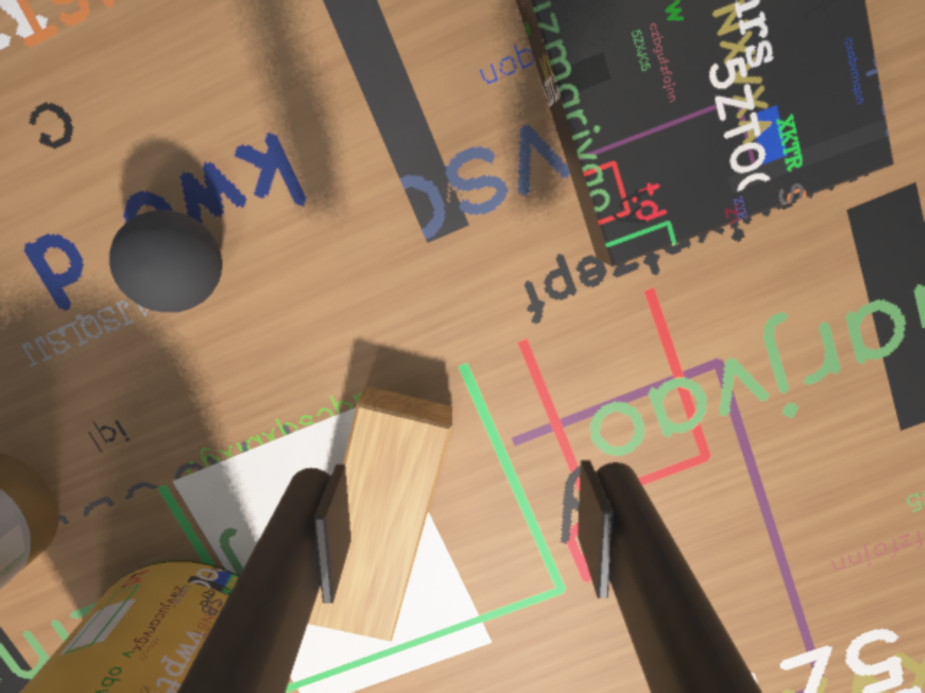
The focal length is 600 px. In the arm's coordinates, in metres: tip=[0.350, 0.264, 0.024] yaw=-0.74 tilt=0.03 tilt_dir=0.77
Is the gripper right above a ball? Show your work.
Ball: pixel (165, 262)
Where the gripper would land: (461, 392)
Error right in the image ≈ -0.081 m
Error up in the image ≈ 0.050 m
Image right, in the arm's axes = (cos(yaw), sin(yaw)) = (cos(-0.74), sin(-0.74)) = (0.738, -0.674)
Image up, in the arm's axes = (-sin(yaw), cos(yaw)) = (0.674, 0.738)
Move = error right × image right + error up × image up = -0.081 × (0.738, -0.674) + 0.050 × (0.674, 0.738) = (-0.026, 0.091) m
Goal = tip + move = (0.350, 0.264) + (-0.026, 0.091) = (0.324, 0.355) m
Length of the move = √((-0.026)² + 0.091²) = 0.095 m
Lined up (within 0.02 m)? 0.095 ≥ 0.02, so no
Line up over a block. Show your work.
Block: pixel (385, 507)
Where the gripper would land: (461, 392)
Error right in the image ≈ -0.026 m
Error up in the image ≈ -0.033 m
Image right, in the arm's axes = (cos(yaw), sin(yaw)) = (cos(-0.74), sin(-0.74)) = (0.738, -0.674)
Image up, in the arm's axes = (-sin(yaw), cos(yaw)) = (0.674, 0.738)
Move = error right × image right + error up × image up = -0.026 × (0.738, -0.674) + (-0.033) × (0.674, 0.738) = (-0.041, -0.007) m
Goal = tip + move = (0.350, 0.264) + (-0.041, -0.007) = (0.309, 0.257) m
Length of the move = √((-0.041)² + (-0.007)²) = 0.042 m
Already lined up (within 0.02 m)? 0.042 ≥ 0.02, so no
